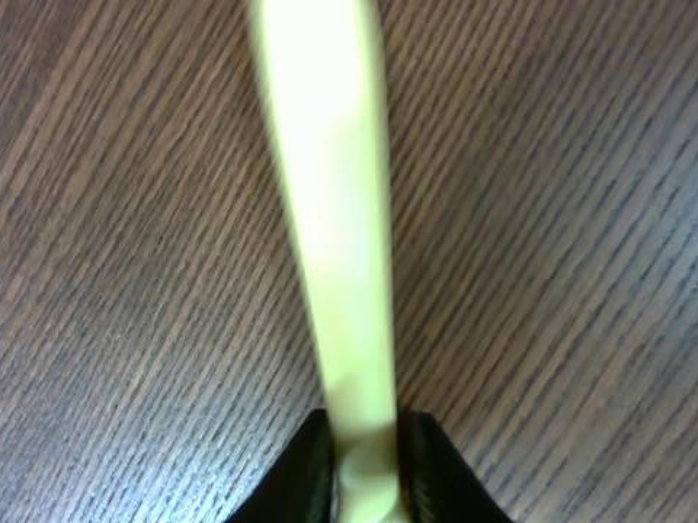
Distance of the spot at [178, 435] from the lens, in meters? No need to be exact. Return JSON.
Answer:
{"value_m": 0.11}
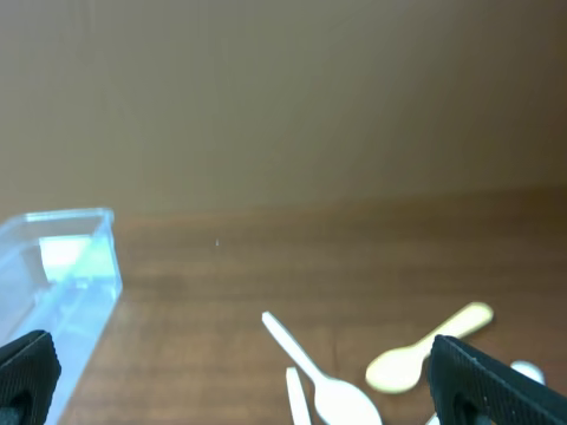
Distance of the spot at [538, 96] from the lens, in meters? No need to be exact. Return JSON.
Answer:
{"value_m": 0.60}
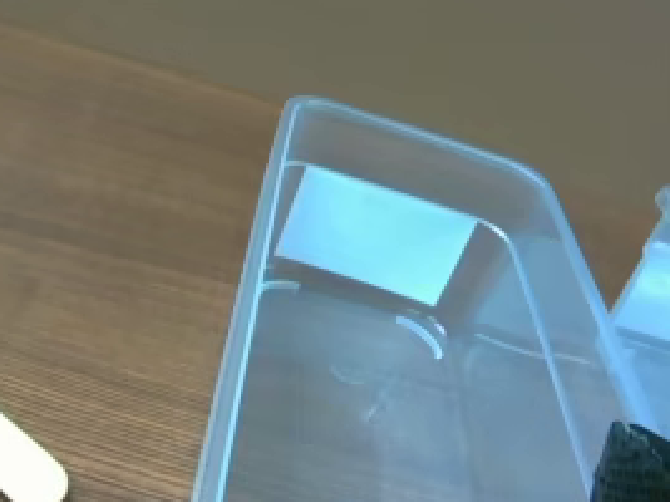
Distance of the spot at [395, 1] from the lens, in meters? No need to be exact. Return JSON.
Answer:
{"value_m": 0.59}
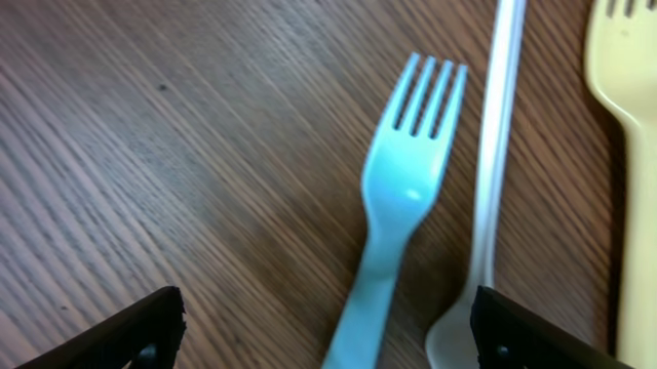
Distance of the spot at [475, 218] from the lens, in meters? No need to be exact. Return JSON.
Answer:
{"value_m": 0.12}
